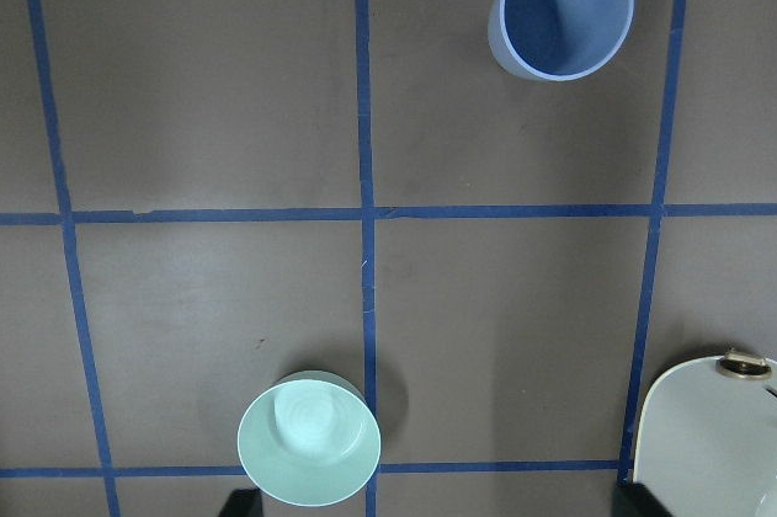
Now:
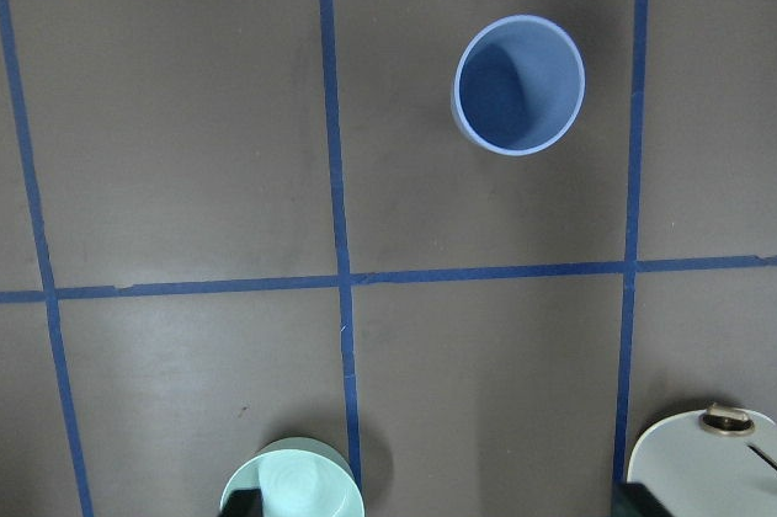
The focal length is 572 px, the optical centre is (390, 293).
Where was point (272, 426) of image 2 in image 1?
[290, 358]
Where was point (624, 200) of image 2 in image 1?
[656, 140]
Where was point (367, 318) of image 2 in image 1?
[389, 253]
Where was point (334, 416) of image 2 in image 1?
[352, 351]
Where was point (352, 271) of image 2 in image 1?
[376, 204]
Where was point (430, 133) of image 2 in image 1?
[463, 62]
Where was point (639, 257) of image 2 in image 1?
[667, 201]
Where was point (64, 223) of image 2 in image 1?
[82, 143]
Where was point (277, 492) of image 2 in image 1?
[292, 425]
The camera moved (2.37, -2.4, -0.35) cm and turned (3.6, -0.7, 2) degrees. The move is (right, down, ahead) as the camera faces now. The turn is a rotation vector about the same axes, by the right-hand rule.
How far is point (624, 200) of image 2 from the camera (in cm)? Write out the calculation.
In image 1: (656, 140)
Lens distortion: small
Without the rotation = (656, 140) rotated by (-3.6, 0.7, -2) degrees = (656, 168)
Disparity in x = 656 - 624 = 32 px
Pixels from centre = 656 - 390 = 266 px
Depth = (focal length * move right - pixels from centre * move ahead) / disparity = (572 * 2.37 - 266 * (-0.35)) / 32 = (1355.64 - (-93.1)) / 32 = 1448.74 / 32 = 45.3 cm
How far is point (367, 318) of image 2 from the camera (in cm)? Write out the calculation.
In image 1: (389, 253)
Lens distortion: small
Without the rotation = (389, 253) rotated by (-3.6, 0.7, -2) degrees = (395, 289)
Disparity in y = 289 - 318 = -29 px
Pixels from centre = 289 - 293 = -4 px
Depth = (focal length * move down - pixels from centre * move ahead) / disparity = (572 * (-2.4) - (-4) * (-0.35)) / (-29) = (-1372.8 - 1.4) / (-29) = -1374.2 / (-29) = 47.4 cm
